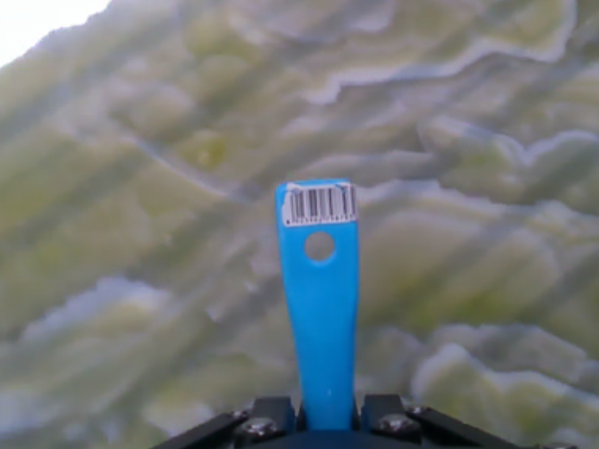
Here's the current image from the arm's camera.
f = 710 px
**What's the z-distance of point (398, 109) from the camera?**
~32.2 centimeters

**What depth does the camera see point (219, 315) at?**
~30.7 centimeters

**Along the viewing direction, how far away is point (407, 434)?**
~13.8 centimeters

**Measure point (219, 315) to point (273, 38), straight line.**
~12.5 centimeters

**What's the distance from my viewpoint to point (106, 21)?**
~31.4 centimeters

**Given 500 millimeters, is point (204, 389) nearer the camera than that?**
yes

